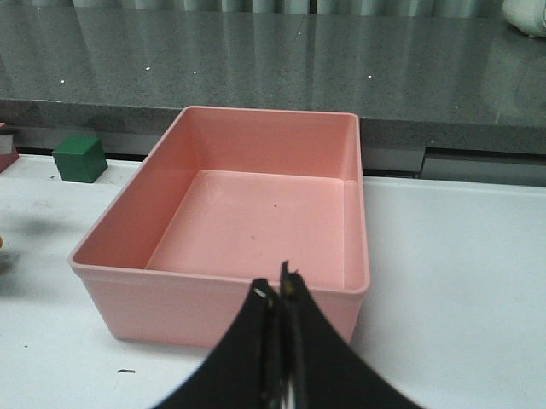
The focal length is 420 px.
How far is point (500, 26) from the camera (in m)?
0.927
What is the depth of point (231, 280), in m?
0.316
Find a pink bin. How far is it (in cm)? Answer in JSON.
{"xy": [241, 191], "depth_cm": 58.1}
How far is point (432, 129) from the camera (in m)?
0.559
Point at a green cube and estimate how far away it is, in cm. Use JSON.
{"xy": [80, 161], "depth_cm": 58.9}
